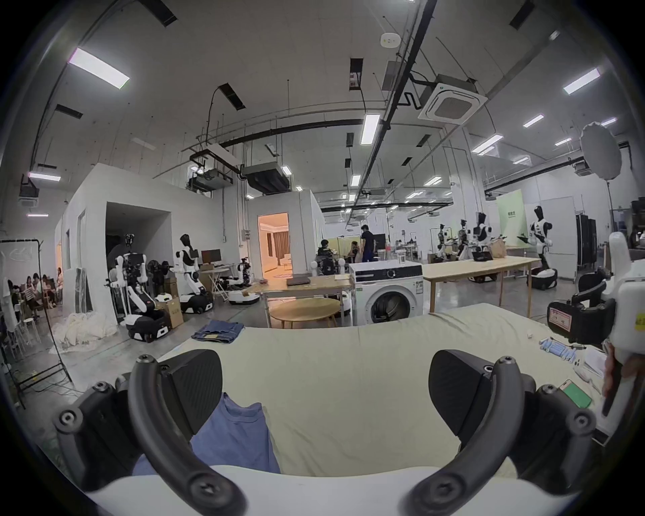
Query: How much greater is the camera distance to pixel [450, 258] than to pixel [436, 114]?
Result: 2.95m
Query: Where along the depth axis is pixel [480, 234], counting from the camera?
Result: 3.29m
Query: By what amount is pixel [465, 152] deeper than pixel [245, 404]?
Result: 4.44m
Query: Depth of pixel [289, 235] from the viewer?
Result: 6.42m
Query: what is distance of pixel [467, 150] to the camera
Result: 4.86m
